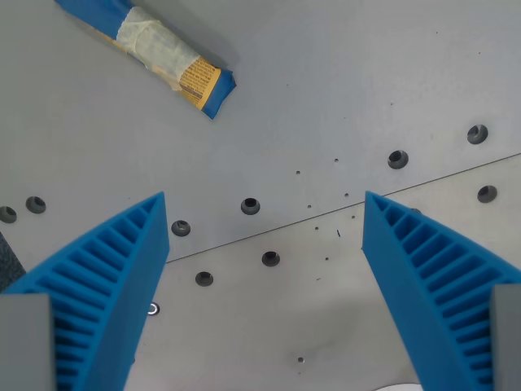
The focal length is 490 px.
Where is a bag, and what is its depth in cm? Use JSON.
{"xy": [155, 49], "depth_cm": 36.9}
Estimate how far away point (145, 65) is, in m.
0.382
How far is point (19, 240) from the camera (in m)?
0.472
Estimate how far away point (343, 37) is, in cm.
39.8
